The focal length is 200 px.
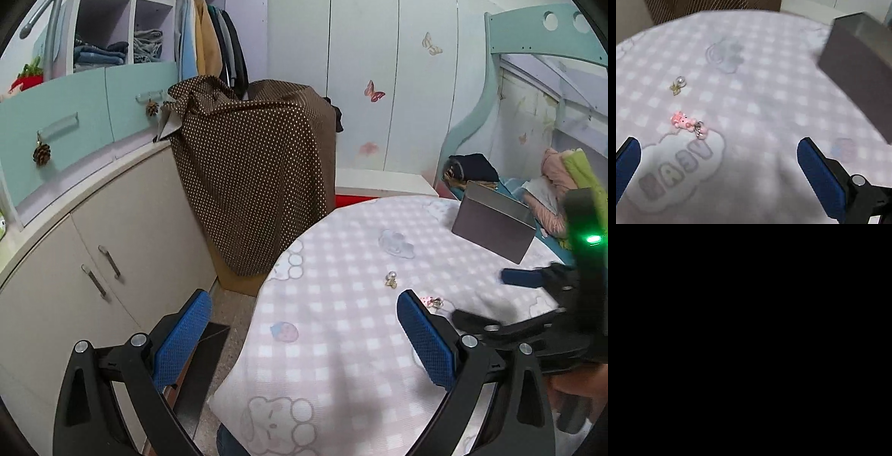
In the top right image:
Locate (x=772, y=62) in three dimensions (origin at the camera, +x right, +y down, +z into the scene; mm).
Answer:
(24, -60, 235)

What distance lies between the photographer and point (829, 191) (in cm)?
8.1

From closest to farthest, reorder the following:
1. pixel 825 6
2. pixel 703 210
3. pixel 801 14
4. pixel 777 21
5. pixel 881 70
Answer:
1. pixel 703 210
2. pixel 881 70
3. pixel 777 21
4. pixel 801 14
5. pixel 825 6

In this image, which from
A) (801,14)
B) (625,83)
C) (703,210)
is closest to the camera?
(703,210)

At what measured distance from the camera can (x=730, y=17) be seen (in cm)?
28.4

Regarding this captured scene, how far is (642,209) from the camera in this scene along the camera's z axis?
12.2cm

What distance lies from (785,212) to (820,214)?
0.099 ft

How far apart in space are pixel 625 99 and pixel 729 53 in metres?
0.137

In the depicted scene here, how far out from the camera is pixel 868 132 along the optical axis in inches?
7.60

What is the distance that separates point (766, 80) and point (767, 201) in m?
0.127

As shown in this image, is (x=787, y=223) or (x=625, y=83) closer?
(x=787, y=223)

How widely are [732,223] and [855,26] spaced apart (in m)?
0.227

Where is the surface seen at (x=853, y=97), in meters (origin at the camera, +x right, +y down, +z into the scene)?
(0.119, -0.013, 0.210)

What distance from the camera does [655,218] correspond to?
0.395ft

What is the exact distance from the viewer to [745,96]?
19.9cm

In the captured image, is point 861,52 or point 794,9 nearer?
point 861,52

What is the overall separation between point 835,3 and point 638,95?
134.2cm

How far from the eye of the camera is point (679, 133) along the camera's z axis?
16.6 centimetres

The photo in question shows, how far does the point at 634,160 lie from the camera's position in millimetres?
94

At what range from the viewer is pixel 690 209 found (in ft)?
0.430

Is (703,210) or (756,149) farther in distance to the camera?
(756,149)

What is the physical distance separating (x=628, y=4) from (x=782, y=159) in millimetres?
839

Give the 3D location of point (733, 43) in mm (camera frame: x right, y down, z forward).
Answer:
(-26, -91, 248)
